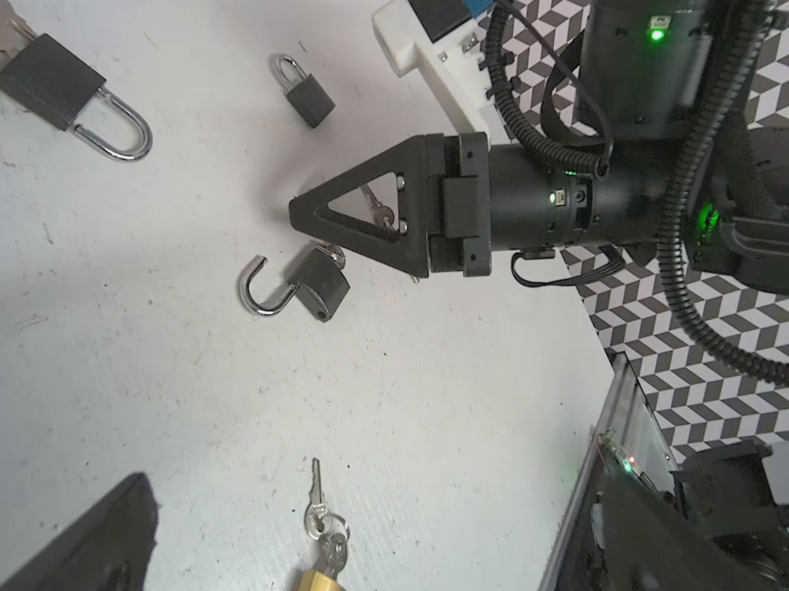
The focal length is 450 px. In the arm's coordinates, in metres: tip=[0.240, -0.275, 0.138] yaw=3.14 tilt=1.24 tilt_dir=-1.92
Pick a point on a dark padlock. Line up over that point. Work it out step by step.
Dark padlock: at (308, 98)
Spot straight below the gripper: (127, 544)
Offset right in the image ≈ 0.045 m
Offset up in the image ≈ 0.252 m
Image right, in the arm's axes = (cos(yaw), sin(yaw)) = (cos(3.14), sin(3.14)) = (-1.000, 0.002)
Image up, in the arm's axes = (-sin(yaw), cos(yaw)) = (-0.002, -1.000)
Move = offset right × image right + offset up × image up = 0.045 × (-1.000, 0.002) + 0.252 × (-0.002, -1.000) = (-0.046, -0.252) m
New position = tip + move = (0.240, -0.275) + (-0.046, -0.252) = (0.194, -0.527) m
Length of the move = √((-0.046)² + (-0.252)²) = 0.256 m
Lined up before the move (within 0.02 m)? 0.256 ≥ 0.02, so no
